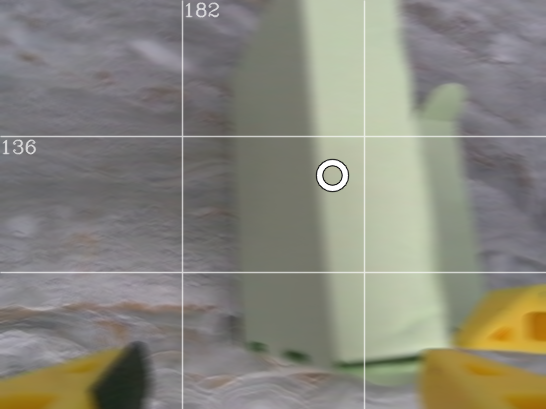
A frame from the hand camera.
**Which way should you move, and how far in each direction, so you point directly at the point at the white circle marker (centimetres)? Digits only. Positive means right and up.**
[+1.6, +2.8]

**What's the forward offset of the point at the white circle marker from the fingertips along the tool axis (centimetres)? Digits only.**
5.3

